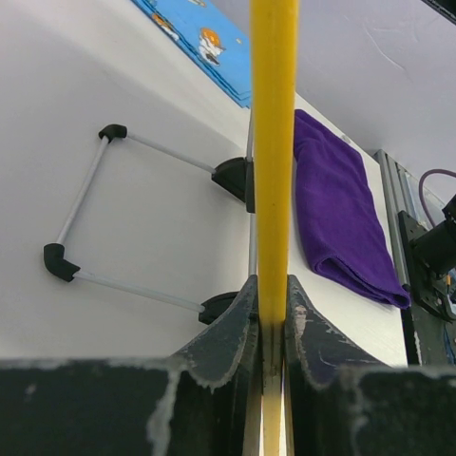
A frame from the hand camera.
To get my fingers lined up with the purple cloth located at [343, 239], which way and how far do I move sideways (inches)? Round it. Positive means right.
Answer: 3
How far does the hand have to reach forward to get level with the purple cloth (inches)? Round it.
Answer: 8
